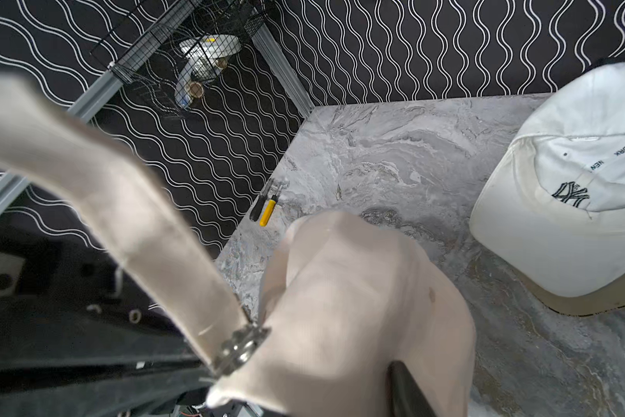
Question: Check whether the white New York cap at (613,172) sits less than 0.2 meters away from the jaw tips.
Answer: no

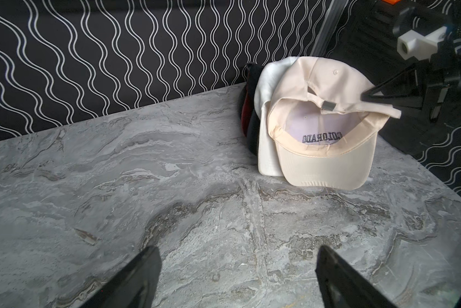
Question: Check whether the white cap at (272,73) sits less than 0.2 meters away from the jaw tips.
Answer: no

